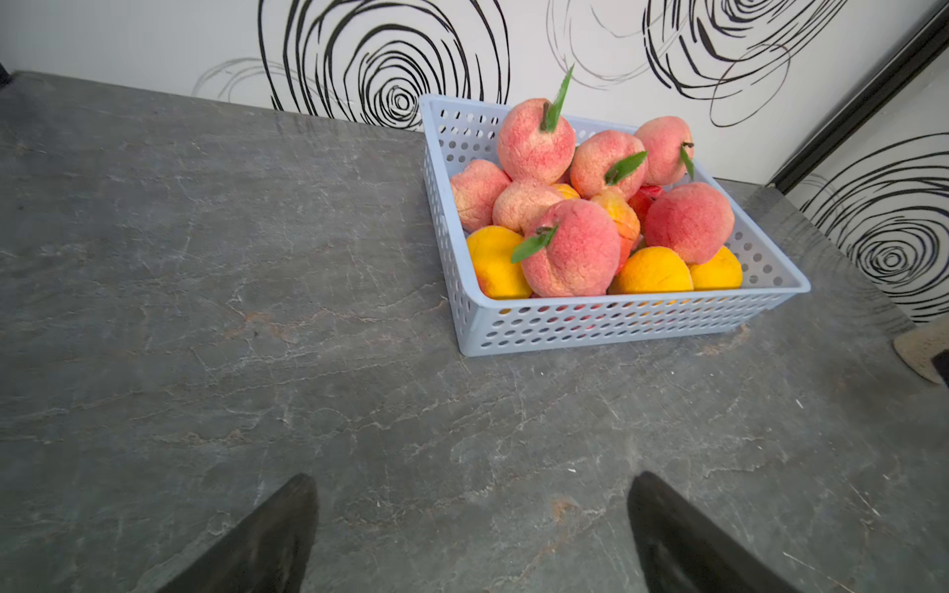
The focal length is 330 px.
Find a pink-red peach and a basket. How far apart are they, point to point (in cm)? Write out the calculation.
Pink-red peach: pixel (571, 268), depth ~ 21.5 cm
Basket: pixel (525, 324), depth ~ 24.4 cm
Offset in the image plane ~ 4.4 cm
Depth offset = 24.4 - 21.5 = 2.9 cm
Distance = sqrt(offset in the image plane**2 + depth offset**2) = sqrt(4.4**2 + 2.9**2) = 5.3 cm
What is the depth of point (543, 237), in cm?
21.9
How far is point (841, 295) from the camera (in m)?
0.477
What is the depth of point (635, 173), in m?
0.315
